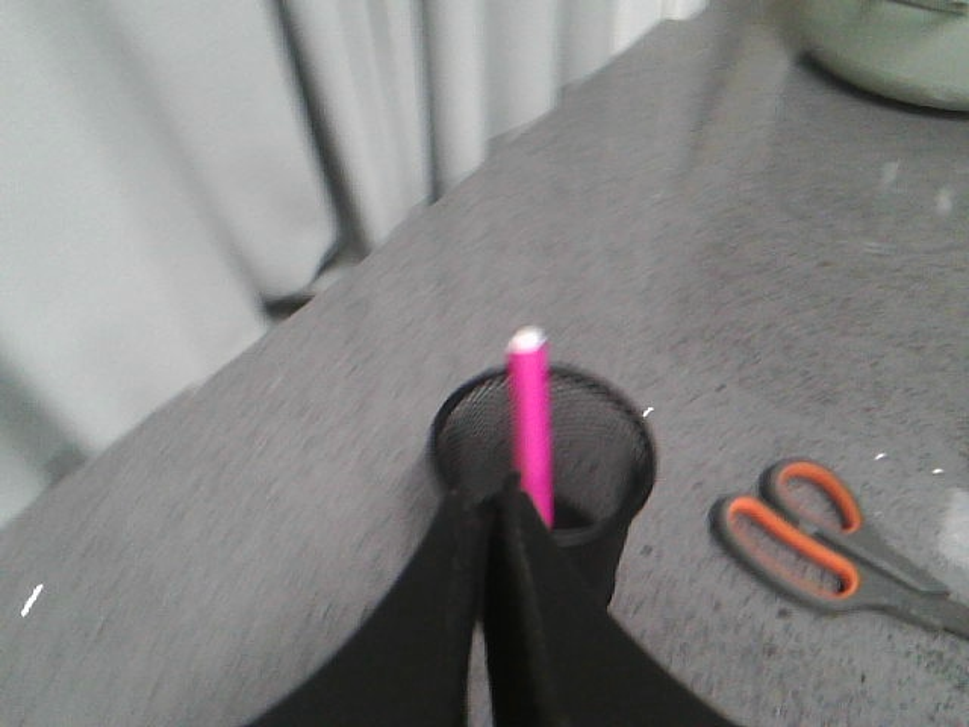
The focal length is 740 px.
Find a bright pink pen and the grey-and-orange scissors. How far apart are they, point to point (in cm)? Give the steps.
Bright pink pen: pixel (526, 347), depth ≈ 29.9 cm
Grey-and-orange scissors: pixel (880, 579), depth ≈ 34.2 cm
Gap across the image ≈ 19.4 cm
Depth gap = 34.2 - 29.9 = 4.3 cm
Straight-line distance = √(gap across the image² + depth gap²) = √(19.4² + 4.3²) = 19.9 cm
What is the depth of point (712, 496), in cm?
38.1
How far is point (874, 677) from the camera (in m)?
0.318
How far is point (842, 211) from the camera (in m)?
0.554
